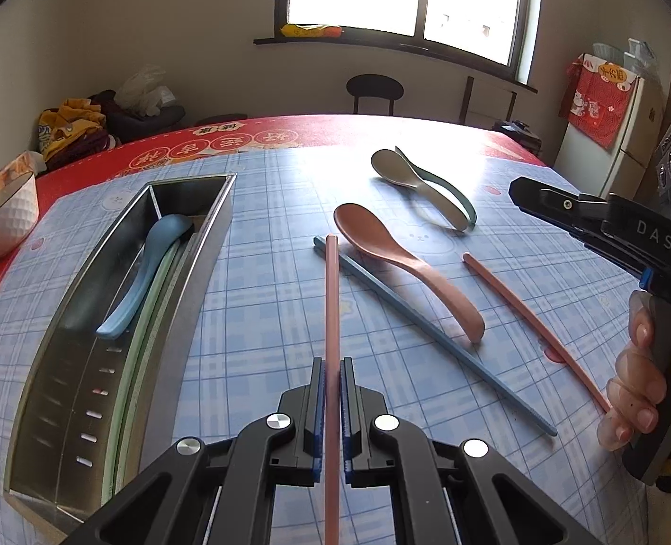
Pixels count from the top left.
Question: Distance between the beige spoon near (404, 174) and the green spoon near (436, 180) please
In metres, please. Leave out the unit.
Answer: 0.037

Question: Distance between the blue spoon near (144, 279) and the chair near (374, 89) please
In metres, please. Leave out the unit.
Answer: 1.229

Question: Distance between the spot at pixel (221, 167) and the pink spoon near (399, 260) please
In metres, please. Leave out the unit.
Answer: 0.269

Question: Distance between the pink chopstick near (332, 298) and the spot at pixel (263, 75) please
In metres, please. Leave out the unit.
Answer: 1.238

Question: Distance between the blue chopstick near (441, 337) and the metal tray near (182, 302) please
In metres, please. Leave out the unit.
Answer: 0.154

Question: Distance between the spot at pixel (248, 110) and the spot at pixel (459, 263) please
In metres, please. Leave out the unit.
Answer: 1.197

